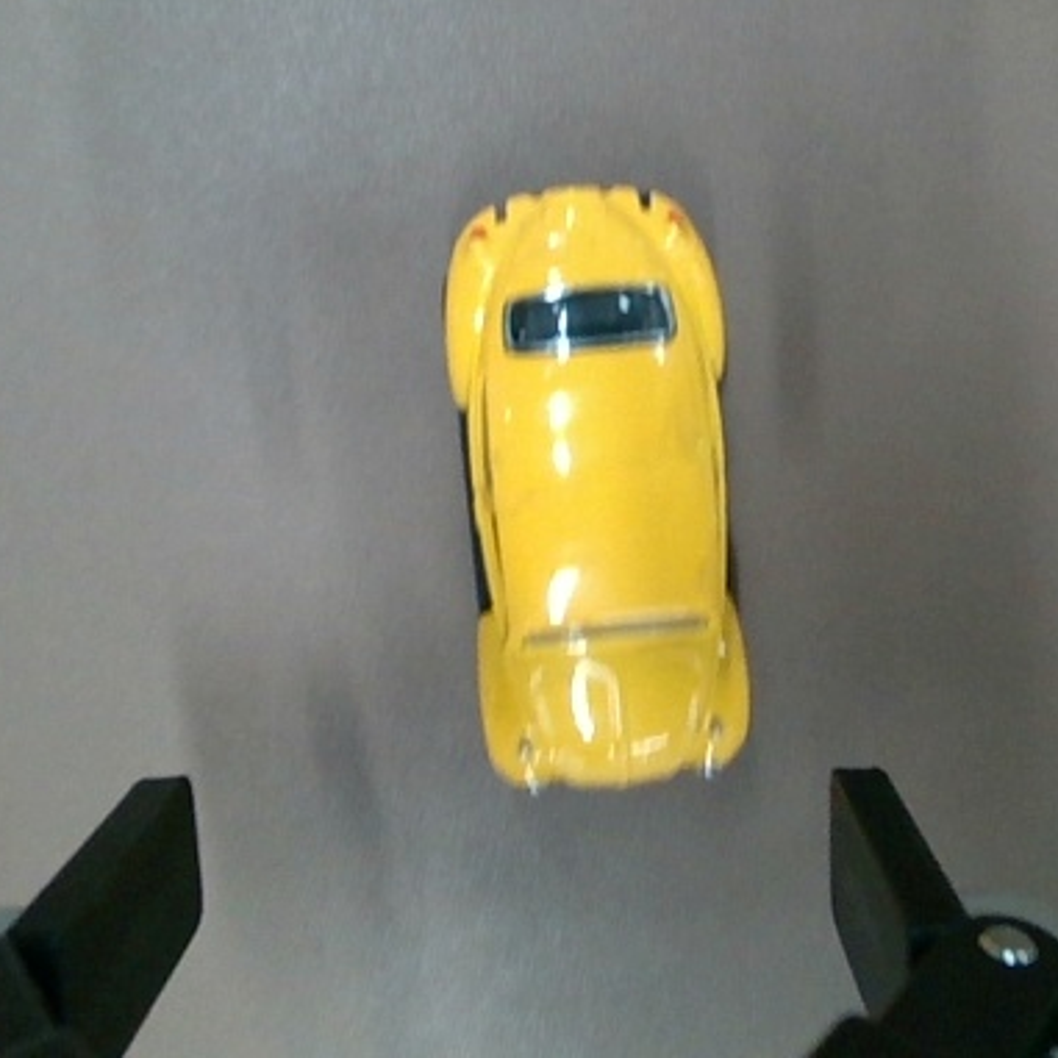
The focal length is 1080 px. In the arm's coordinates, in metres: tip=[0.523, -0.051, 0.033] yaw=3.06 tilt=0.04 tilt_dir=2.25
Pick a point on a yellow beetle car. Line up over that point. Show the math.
Yellow beetle car: pixel (587, 320)
Spot straight below the gripper: (522, 726)
Error right in the picture ≈ 0.012 m
Error up in the picture ≈ 0.070 m
Picture right, in the arm's axes = (cos(yaw), sin(yaw)) = (cos(3.06), sin(3.06)) = (-0.997, 0.082)
Picture up, in the arm's axes = (-sin(yaw), cos(yaw)) = (-0.082, -0.997)
Move = error right × picture right + error up × picture up = 0.012 × (-0.997, 0.082) + 0.070 × (-0.082, -0.997) = (-0.018, -0.069) m
New position = tip + move = (0.523, -0.051) + (-0.018, -0.069) = (0.505, -0.120) m
Distance to move = √((-0.018)² + (-0.069)²) = 0.071 m
Already lined up (within 0.02 m)? 0.071 ≥ 0.02, so no
